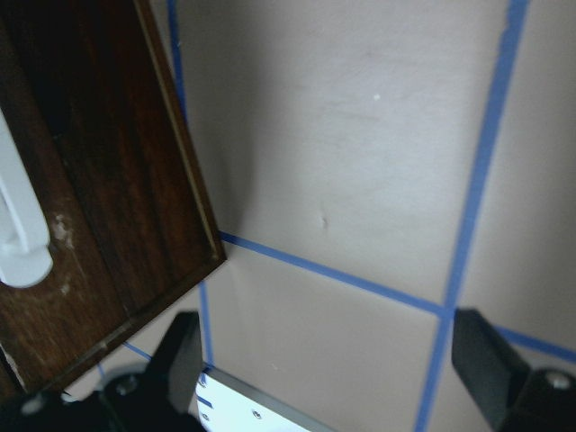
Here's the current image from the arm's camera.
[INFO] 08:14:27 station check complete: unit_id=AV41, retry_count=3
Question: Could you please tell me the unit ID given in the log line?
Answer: The unit ID in the log line is AV41.

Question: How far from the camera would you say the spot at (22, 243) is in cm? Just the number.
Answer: 23.1

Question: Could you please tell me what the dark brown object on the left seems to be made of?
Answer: It seems to be made of wood, or something with a wood-like finish.

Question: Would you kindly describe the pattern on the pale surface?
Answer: The pale surface is crossed by blue lines that form a grid.

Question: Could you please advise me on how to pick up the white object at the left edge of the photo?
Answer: Since it is only partly in view, please move the camera to see all of it first, then grip it gently.

